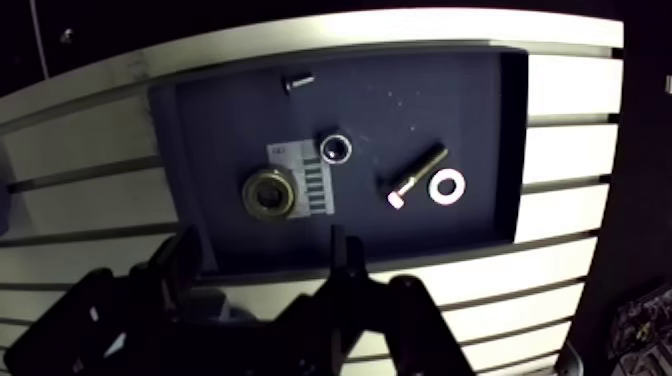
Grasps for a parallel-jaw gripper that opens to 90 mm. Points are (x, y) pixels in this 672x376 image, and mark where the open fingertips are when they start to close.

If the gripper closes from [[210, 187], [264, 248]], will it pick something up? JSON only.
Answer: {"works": false, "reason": "misses"}

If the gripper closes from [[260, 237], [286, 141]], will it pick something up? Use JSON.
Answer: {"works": true}

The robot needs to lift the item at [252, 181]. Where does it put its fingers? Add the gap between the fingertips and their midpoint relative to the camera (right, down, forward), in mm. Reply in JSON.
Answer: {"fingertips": [[228, 179], [315, 204]], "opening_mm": 56, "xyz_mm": [-37, -4, 234]}

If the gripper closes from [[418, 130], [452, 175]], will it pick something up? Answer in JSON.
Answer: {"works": true}

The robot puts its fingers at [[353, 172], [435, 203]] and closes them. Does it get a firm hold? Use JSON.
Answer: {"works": true}

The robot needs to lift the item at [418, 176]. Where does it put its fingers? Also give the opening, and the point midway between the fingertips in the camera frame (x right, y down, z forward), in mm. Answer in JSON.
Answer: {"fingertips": [[383, 146], [423, 211]], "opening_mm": 52, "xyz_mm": [44, -11, 232]}

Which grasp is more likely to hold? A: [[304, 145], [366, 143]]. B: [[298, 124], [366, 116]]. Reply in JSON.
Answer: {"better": "A", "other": "slips"}

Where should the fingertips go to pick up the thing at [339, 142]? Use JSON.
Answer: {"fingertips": [[302, 148], [368, 139]]}

